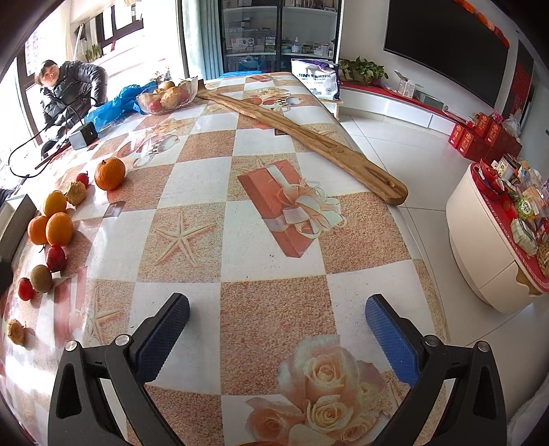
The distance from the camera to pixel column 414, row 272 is 117 millimeters.
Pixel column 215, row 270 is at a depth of 123 millimeters.
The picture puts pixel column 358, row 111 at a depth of 1522 millimeters.
